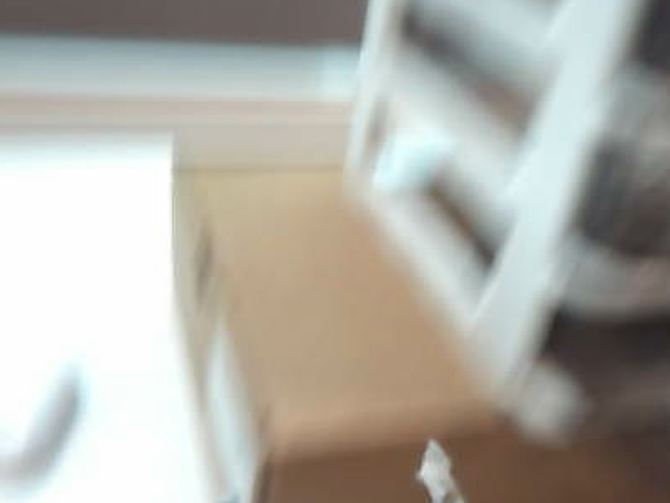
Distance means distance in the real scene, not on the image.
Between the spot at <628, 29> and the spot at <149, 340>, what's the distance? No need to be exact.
10 in
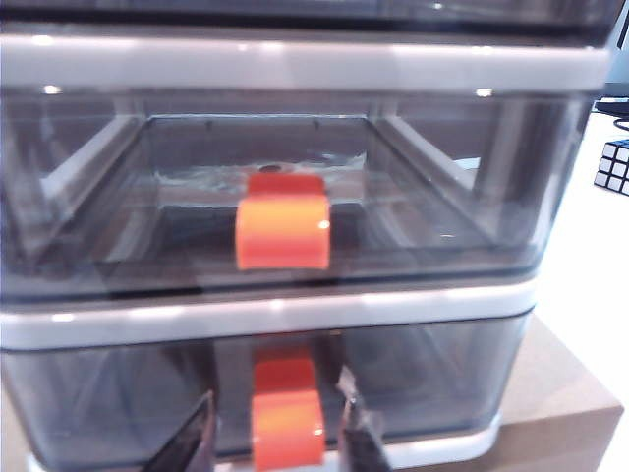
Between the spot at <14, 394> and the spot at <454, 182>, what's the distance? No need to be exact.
4 in
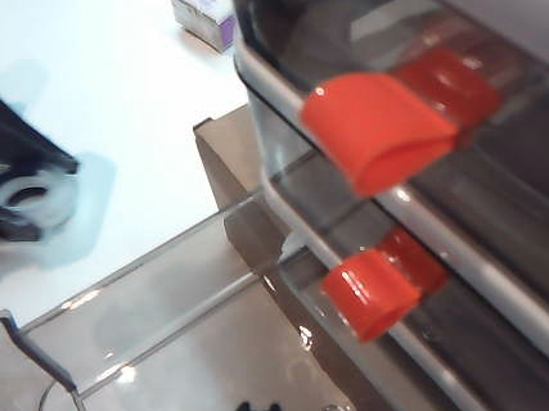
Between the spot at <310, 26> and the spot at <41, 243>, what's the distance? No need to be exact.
11 in
